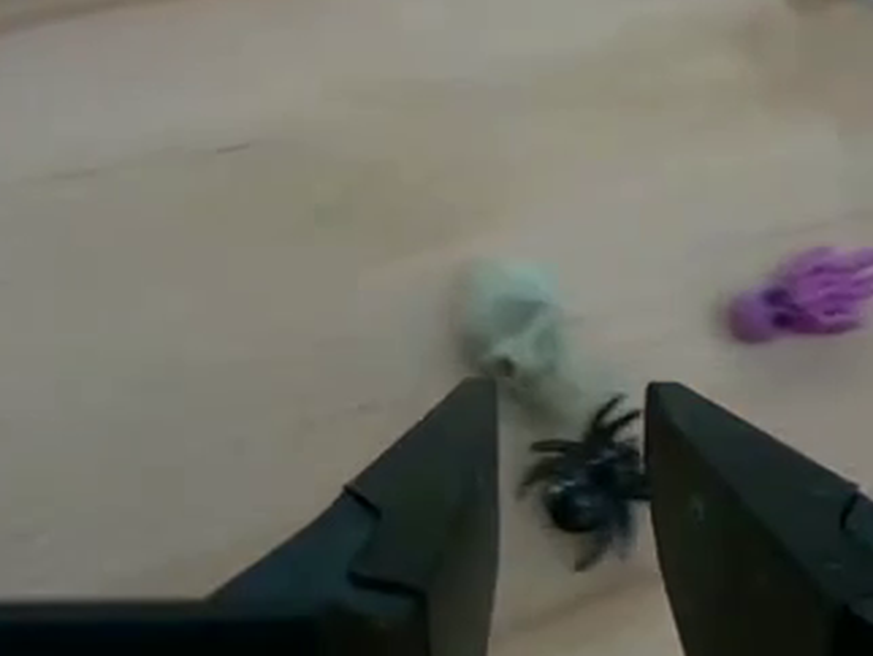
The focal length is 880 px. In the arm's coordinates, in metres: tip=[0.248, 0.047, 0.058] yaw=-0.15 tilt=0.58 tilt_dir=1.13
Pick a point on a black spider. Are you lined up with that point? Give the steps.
Black spider: at (586, 489)
Spot straight below the gripper: (485, 430)
Gap right in the picture ≈ 0.020 m
Gap up in the picture ≈ -0.011 m
Picture right, in the arm's axes = (cos(yaw), sin(yaw)) = (cos(-0.15), sin(-0.15)) = (0.989, -0.149)
Picture up, in the arm's axes = (-sin(yaw), cos(yaw)) = (0.149, 0.989)
Move = gap right × picture right + gap up × picture up = 0.020 × (0.989, -0.149) + (-0.011) × (0.149, 0.989) = (0.018, -0.014) m
Goal = tip + move = (0.248, 0.047) + (0.018, -0.014) = (0.266, 0.033) m
Length of the move = √(0.018² + (-0.014)²) = 0.023 m
Lined up (within 0.02 m)? 0.023 ≥ 0.02, so no
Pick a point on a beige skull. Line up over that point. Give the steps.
Beige skull: at (511, 323)
Spot straight below the gripper: (485, 430)
Gap right in the picture ≈ 0.005 m
Gap up in the picture ≈ 0.022 m
Picture right, in the arm's axes = (cos(yaw), sin(yaw)) = (cos(-0.15), sin(-0.15)) = (0.989, -0.149)
Picture up, in the arm's axes = (-sin(yaw), cos(yaw)) = (0.149, 0.989)
Move = gap right × picture right + gap up × picture up = 0.005 × (0.989, -0.149) + 0.022 × (0.149, 0.989) = (0.008, 0.021) m
Goal = tip + move = (0.248, 0.047) + (0.008, 0.021) = (0.256, 0.068) m
Length of the move = √(0.008² + 0.021²) = 0.022 m
Lined up already (within 0.02 m)? 0.022 ≥ 0.02, so no
